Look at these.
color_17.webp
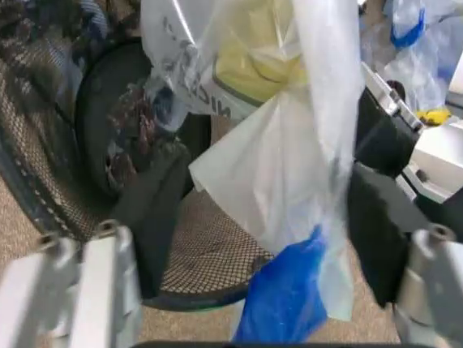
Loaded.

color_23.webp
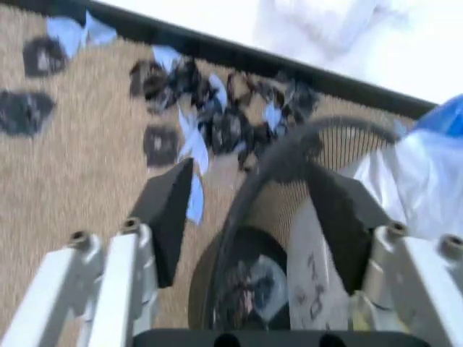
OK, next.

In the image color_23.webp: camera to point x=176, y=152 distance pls 41.2cm
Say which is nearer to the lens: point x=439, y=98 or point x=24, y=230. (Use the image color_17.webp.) point x=24, y=230
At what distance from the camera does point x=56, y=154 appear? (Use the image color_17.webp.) 38.8cm
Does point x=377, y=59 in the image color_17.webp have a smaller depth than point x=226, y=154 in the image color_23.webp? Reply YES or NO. NO
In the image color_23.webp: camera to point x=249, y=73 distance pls 48.8cm
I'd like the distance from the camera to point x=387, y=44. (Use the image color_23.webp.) 43.2cm
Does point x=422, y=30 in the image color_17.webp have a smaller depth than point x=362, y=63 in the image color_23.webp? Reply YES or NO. NO
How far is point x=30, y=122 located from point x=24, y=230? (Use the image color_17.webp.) 11.7cm
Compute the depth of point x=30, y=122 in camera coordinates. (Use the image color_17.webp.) 38.5cm
